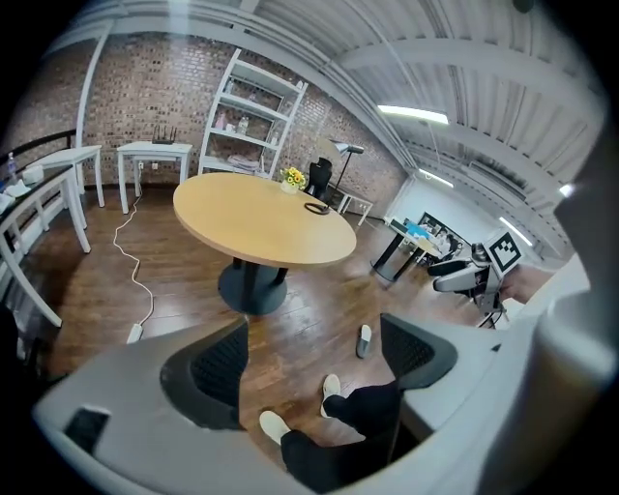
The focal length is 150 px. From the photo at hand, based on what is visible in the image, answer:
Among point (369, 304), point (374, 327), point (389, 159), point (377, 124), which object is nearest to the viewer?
point (374, 327)

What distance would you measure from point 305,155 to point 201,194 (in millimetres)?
2940

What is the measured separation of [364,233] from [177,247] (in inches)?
153.64

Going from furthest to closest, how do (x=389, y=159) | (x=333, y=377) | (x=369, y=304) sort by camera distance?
(x=389, y=159) → (x=369, y=304) → (x=333, y=377)

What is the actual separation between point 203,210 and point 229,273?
900mm

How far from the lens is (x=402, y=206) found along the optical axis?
631.5cm

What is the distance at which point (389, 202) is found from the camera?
20.607ft

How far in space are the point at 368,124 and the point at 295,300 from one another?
4.297 m

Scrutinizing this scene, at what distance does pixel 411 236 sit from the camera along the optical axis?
1.950 m

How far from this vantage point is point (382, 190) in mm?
5370

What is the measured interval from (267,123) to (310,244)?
2.749 meters

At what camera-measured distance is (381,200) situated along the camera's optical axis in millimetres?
5768

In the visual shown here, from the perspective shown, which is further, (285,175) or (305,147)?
(305,147)

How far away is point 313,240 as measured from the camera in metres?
0.635

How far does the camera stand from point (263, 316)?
1.047 metres

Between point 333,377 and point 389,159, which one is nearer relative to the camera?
point 333,377

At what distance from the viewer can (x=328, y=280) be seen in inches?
67.28

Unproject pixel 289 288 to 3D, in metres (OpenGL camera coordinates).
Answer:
(-0.218, -0.416, -1.387)

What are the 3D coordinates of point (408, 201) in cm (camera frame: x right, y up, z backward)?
(463.9, 215.0, -609.8)

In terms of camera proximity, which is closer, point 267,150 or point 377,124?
point 267,150

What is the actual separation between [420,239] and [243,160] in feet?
9.179

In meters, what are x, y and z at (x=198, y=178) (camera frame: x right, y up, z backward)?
(-0.651, 0.392, -0.671)

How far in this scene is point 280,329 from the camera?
1.022 meters
